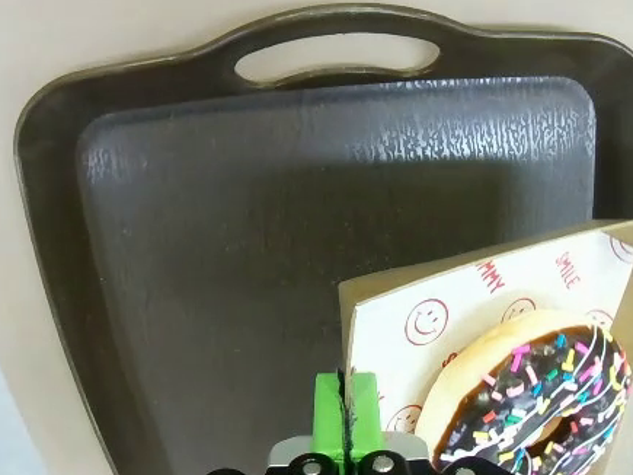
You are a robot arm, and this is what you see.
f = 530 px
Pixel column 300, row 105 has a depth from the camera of 23 cm.
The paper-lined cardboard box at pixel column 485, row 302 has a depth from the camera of 16 cm.
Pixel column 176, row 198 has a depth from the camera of 24 cm.
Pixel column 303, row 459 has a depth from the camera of 10 cm.
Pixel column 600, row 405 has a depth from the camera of 17 cm.
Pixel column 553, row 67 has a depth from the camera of 22 cm.
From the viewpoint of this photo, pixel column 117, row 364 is 26 cm away.
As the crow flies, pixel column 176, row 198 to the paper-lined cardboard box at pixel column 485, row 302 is 15 cm.
